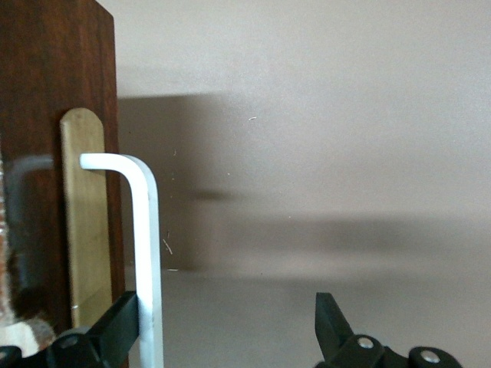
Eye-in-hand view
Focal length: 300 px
From the wrist cam's viewpoint, getting the tool on the white handle at pixel (146,253) means going up.
In this image, the white handle at pixel (146,253) sits on the gripper's left.
